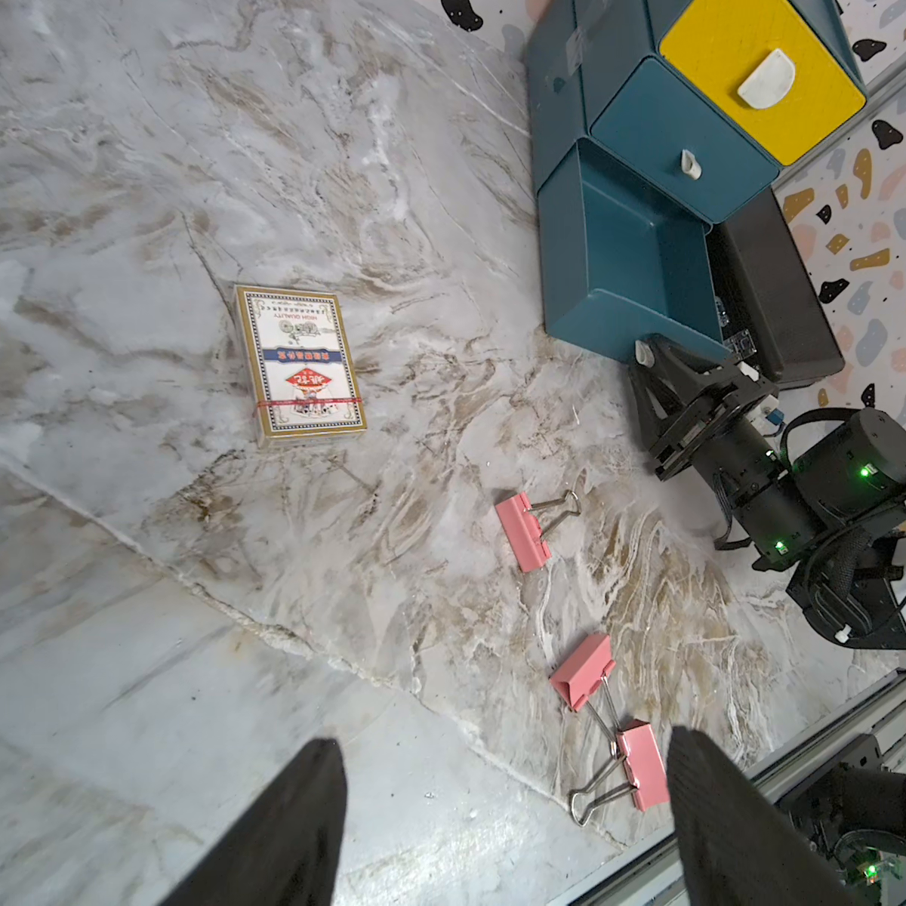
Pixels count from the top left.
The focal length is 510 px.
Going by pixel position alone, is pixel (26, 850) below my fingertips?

Yes.

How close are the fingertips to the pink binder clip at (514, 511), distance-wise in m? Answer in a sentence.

It's 0.263 metres.

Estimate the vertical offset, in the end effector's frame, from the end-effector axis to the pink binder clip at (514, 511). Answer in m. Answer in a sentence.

You'd move 0.097 metres down.

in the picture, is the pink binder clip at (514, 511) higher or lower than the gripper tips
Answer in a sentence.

In the picture, the pink binder clip at (514, 511) appears higher than the gripper tips.

